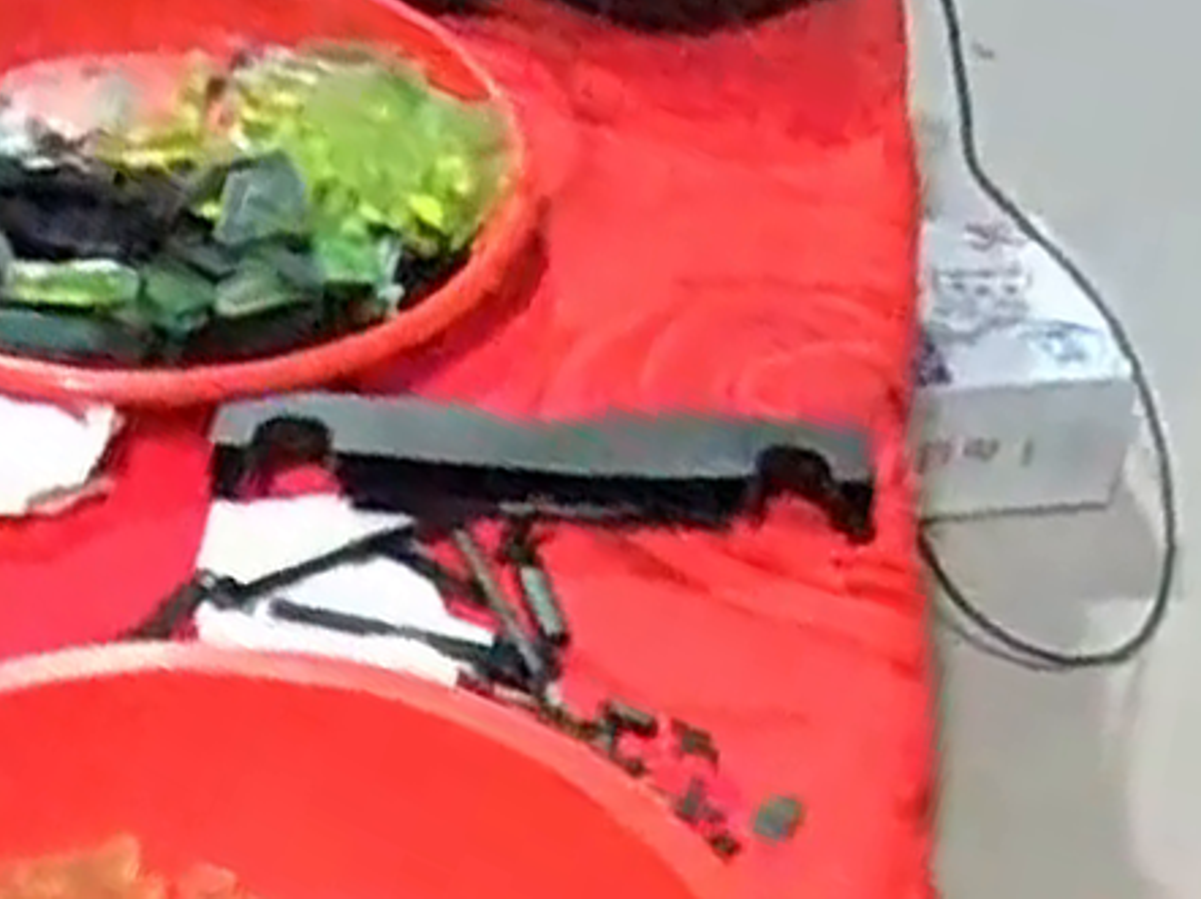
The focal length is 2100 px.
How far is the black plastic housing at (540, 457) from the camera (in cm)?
62.5
